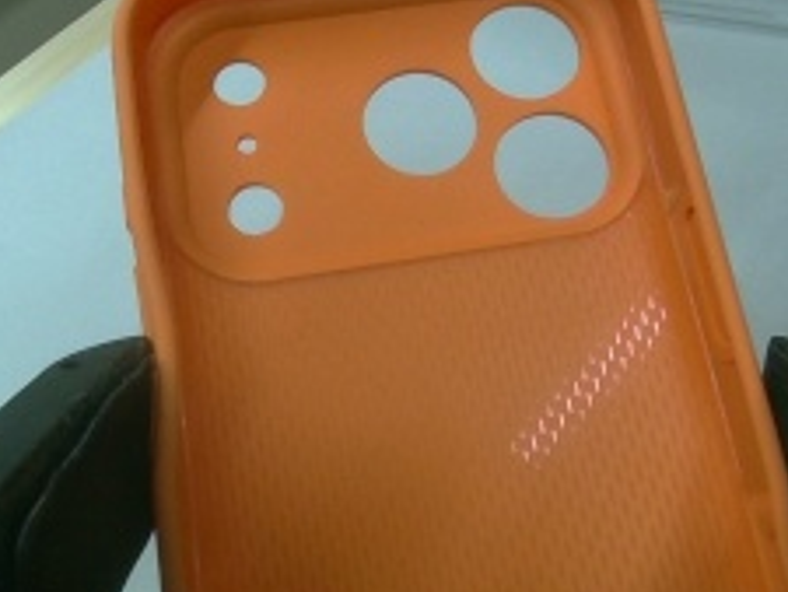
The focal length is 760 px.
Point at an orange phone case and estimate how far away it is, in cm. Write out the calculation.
Location: (481, 569)
Edges: (161, 378), (739, 323)
Size in pixels = √((739 - 161)² + (378 - 323)²) = 581 px
Actual size ≈ 6.7 cm
Distance from the camera = focal length · actual size / size in pixels = 760 · 6.7 / 581 = 8.8 cm
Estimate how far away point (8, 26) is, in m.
1.35
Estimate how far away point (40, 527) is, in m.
0.06
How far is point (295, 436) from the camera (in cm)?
9.0
